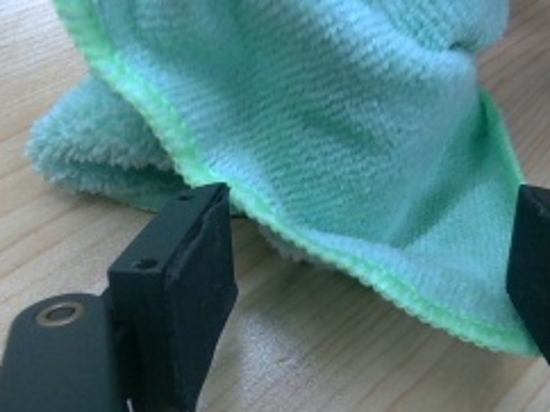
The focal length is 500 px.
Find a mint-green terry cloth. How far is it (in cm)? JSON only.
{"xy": [282, 83], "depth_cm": 10.8}
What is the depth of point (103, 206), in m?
0.132
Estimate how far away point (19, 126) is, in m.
0.139
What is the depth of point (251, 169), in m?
0.117
